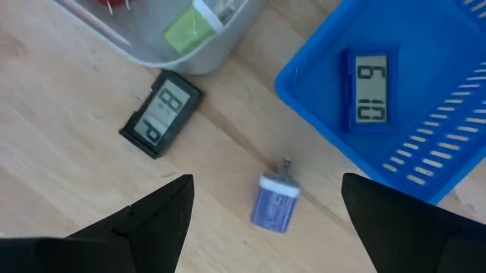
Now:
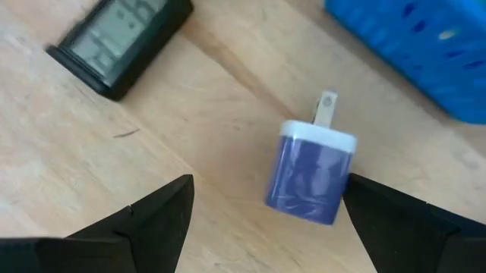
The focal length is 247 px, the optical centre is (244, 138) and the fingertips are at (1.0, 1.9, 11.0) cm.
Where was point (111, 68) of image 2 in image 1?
[157, 139]
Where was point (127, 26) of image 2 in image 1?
[166, 113]
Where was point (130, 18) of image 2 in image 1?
[166, 108]
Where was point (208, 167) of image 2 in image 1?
[219, 193]
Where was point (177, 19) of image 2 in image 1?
[196, 106]
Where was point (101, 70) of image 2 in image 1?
[151, 141]
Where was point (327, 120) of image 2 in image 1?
[286, 174]
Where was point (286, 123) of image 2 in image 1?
[262, 178]
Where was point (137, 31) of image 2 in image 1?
[172, 115]
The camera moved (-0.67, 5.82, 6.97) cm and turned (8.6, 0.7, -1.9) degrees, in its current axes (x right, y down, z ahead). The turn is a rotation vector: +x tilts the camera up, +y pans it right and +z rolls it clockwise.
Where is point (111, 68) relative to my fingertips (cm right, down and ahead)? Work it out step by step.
In image 1: (157, 139)
Lens distortion: small
With the camera's turn undone = (157, 139) rotated by (-8.6, -0.7, 1.9) degrees = (152, 173)
Parallax in y = 173 - 68 = 105 px
Pixels from centre = 173 - 138 = 35 px
Depth = (focal length · move down - pixels from centre · move ahead) / parallax = (247 · 5.82 - 35 · 6.97) / 105 = (1437.54 - 243.95) / 105 = 1193.59 / 105 = 11.4 cm
Right of the camera = (x - centre x) · depth / focal length = (111 - 244) · 11.4 / 247 = -6.1 cm
Down from the camera = (y - centre y) · depth / focal length = (68 - 138) · 11.4 / 247 = -3.2 cm
From the fingertips = (right, down, depth) - fingertips = (-6.1, -3.2, 11.4) - (1.0, 1.9, 11.0) = (-7.1, -5.1, 0.4) cm
Between the fingers? no
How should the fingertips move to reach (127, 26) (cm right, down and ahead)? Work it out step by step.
In image 1: (166, 113)
Lens distortion: small
With the camera's turn undone = (166, 113) rotated by (-8.6, -0.7, 1.9) degrees = (163, 148)
Parallax in y = 148 - 26 = 122 px
Pixels from centre = 148 - 138 = 10 px
Depth = (focal length · move down - pixels from centre · move ahead) / parallax = (247 · 5.82 - 10 · 6.97) / 122 = (1437.54 - 69.7) / 122 = 1367.84 / 122 = 11.2 cm
Right of the camera ≈ -5.4 cm
Down from the camera ≈ -5.2 cm
From the fingertips = (right, down, depth) - fingertips = (-5.4, -5.2, 11.2) - (1.0, 1.9, 11.0) = (-6.4, -7.1, 0.2) cm
Between the fingers? no
